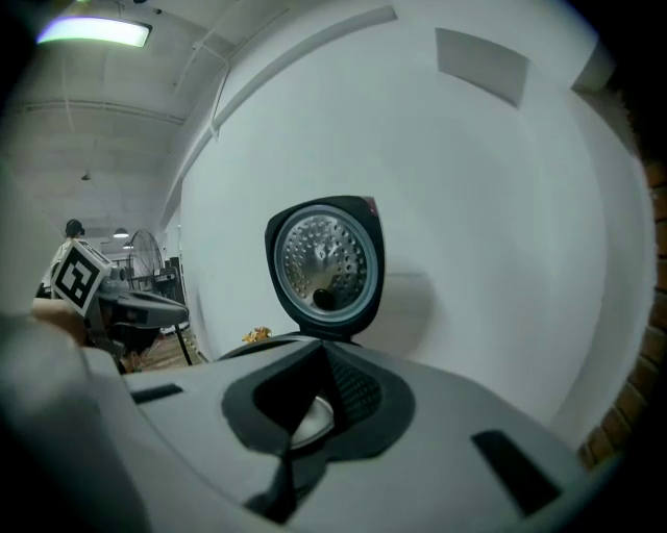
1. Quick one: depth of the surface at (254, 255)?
Around 614 millimeters.
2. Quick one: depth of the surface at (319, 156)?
Around 420 millimeters.
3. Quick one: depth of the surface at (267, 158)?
Around 533 millimeters.
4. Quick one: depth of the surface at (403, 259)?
Around 340 millimeters.
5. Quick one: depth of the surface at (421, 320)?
Around 328 millimeters.
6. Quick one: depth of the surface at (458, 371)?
Around 282 millimeters.
